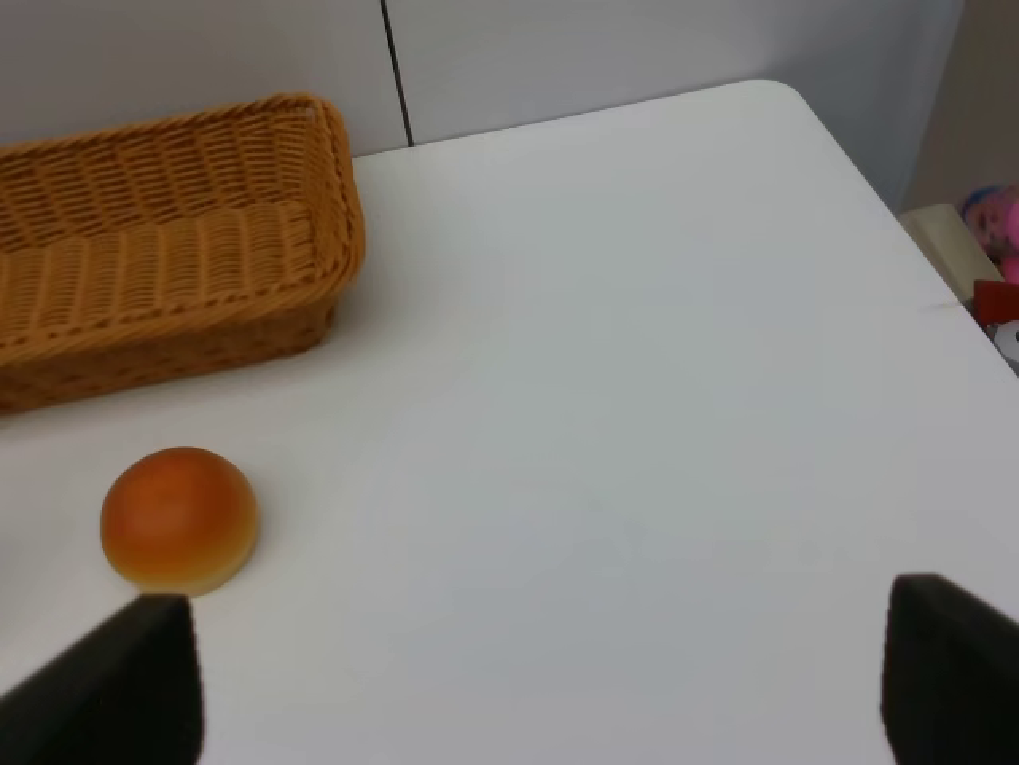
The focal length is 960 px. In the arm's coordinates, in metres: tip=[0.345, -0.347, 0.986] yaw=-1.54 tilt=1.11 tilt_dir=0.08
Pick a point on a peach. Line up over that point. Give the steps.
Peach: pixel (180, 517)
Going straight down, the gripper lands: below the picture
Error right in the picture ~ -0.170 m
Error up in the picture ~ 0.177 m
Picture right, in the arm's axes = (cos(yaw), sin(yaw)) = (cos(-1.54), sin(-1.54)) = (0.031, -1.000)
Picture up, in the arm's axes = (-sin(yaw), cos(yaw)) = (1.000, 0.031)
Move = error right * picture right + error up * picture up = -0.170 * (0.031, -1.000) + 0.177 * (1.000, 0.031) = (0.172, 0.175) m
Goal = tip + move = (0.345, -0.347) + (0.172, 0.175) = (0.517, -0.172) m
Length of the move = sqrt(0.172**2 + 0.175**2) = 0.245 m
Lined up already (within 0.02 m)? 0.245 >= 0.02, so no
